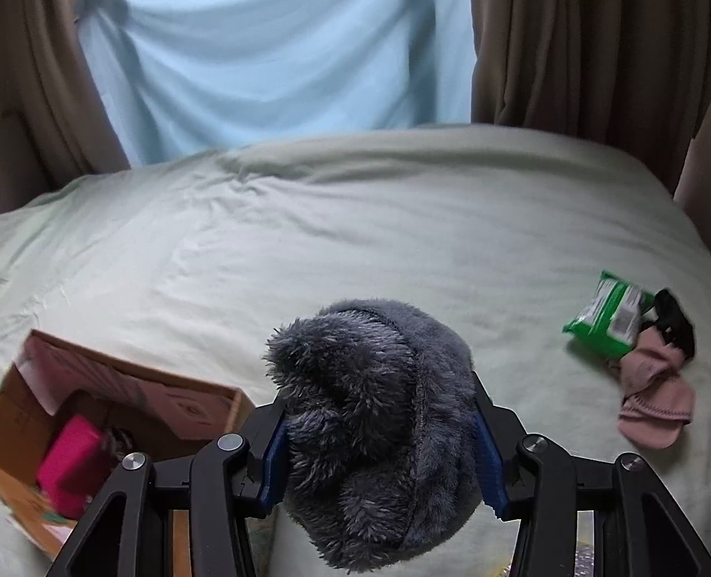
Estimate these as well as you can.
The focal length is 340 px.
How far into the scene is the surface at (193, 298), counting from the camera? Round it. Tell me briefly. Roughly 38 cm.
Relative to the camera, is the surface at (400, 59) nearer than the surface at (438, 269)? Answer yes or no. no
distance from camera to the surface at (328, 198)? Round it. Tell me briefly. Approximately 48 cm.
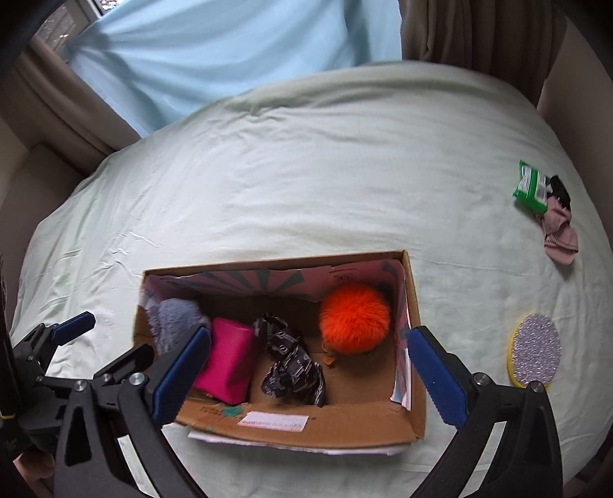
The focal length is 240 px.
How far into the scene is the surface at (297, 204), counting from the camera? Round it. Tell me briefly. Roughly 35 cm.
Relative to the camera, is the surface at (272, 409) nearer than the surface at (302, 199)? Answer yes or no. yes
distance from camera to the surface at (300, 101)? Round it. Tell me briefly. Approximately 45 cm.
